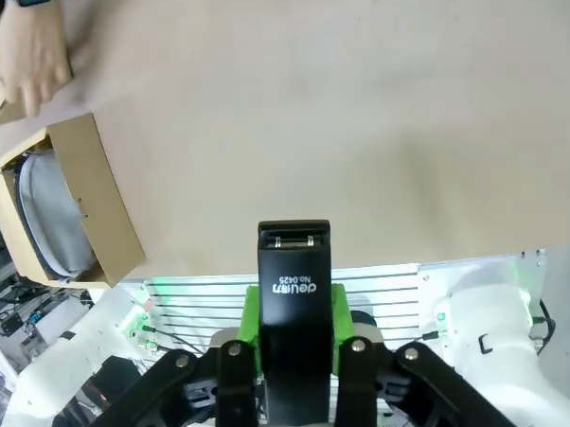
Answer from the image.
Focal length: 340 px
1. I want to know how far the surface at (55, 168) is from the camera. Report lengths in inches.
17.3
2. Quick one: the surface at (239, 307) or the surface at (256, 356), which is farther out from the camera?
surface at (239, 307)
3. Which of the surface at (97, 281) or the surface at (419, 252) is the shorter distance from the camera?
surface at (419, 252)
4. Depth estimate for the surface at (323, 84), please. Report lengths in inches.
13.1
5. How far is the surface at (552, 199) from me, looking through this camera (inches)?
11.9
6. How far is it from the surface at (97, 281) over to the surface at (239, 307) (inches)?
12.5
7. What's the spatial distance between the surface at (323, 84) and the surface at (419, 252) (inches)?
8.5
